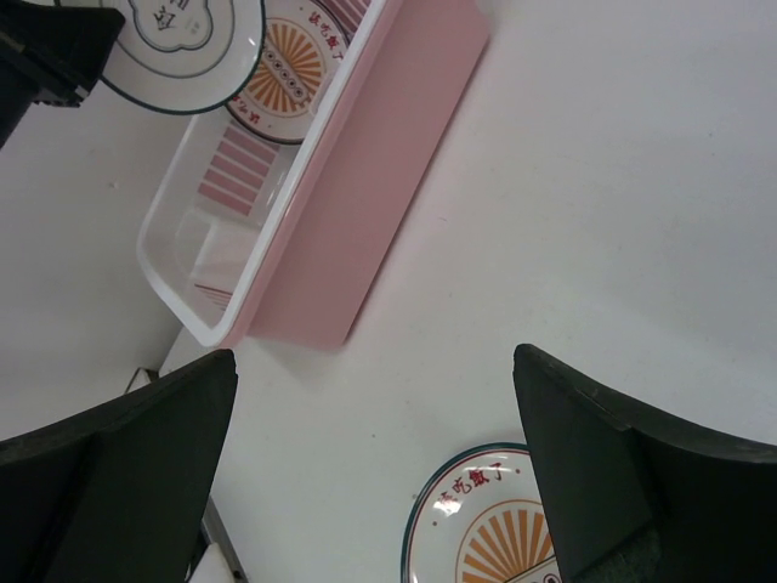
Operator: Give the along-axis distance from the fingertip plane to the plate seen at <476, 528>. I need it in cm. A rough figure will do.
Robot: 1cm.
Operator: What lateral correction lines the TCP up with the pink dish rack seen at <265, 239>?
Options: left 9cm | right 9cm
Robot: left 9cm
Operator: distance left right from fingers to the plate seen at <476, 528>?
Options: left 7cm | right 7cm
Robot: right 7cm
Operator: How much further along its pointing direction must the tool tip go to reach the level of the pink dish rack seen at <265, 239>?
Options: 14cm | 20cm
Robot: 20cm
